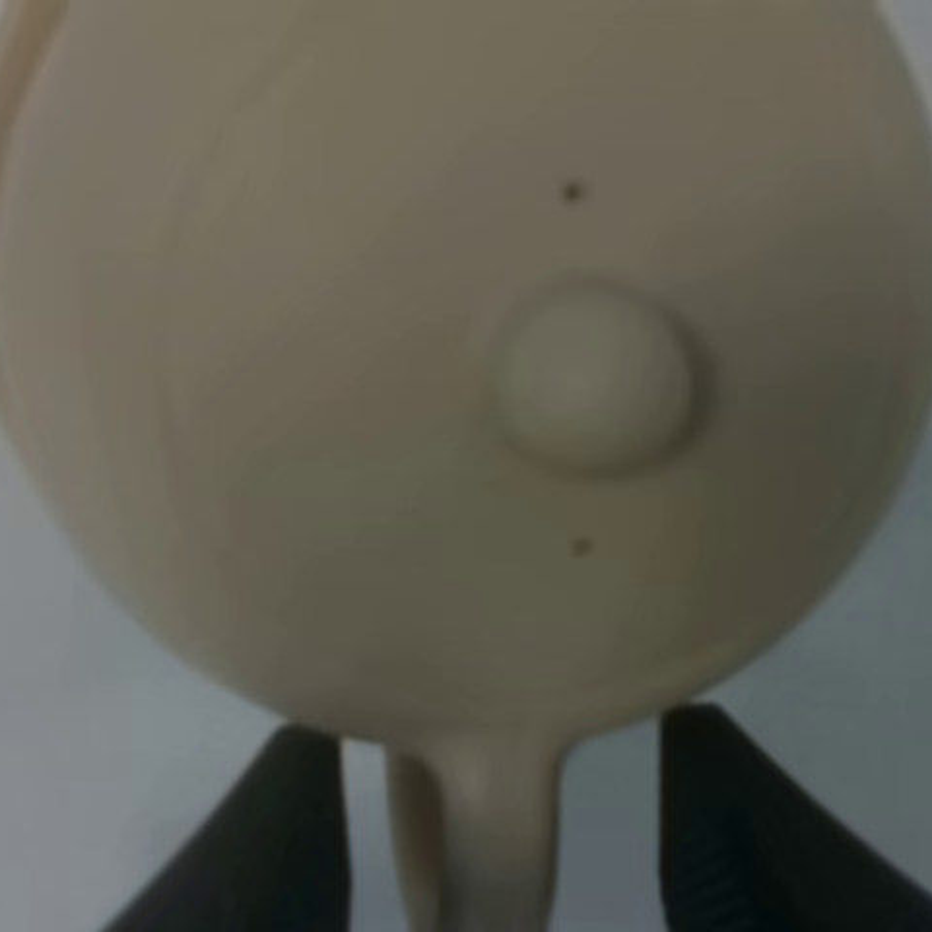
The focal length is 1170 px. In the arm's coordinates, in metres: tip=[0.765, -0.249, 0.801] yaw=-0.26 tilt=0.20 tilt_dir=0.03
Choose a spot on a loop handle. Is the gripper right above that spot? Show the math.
Loop handle: pixel (472, 833)
Going straight down, the gripper lands at: (484, 773)
Offset right in the image: about -0.006 m
Offset up in the image: about 0.008 m, after correcting for the viewing angle (in raw pixels, the point is below the landing spot)
Image right, in the arm's axes = (cos(yaw), sin(yaw)) = (cos(-0.26), sin(-0.26)) = (0.966, -0.257)
Image up, in the arm's axes = (-sin(yaw), cos(yaw)) = (0.257, 0.966)
Move = offset right * image right + offset up * image up = -0.006 * (0.966, -0.257) + 0.008 * (0.257, 0.966) = (-0.004, 0.009) m
New position = tip + move = (0.765, -0.249) + (-0.004, 0.009) = (0.761, -0.240) m
Length of the move = sqrt((-0.004)^2 + 0.009^2) = 0.010 m
Lined up (within 0.02 m)? 0.010 < 0.02, so yes
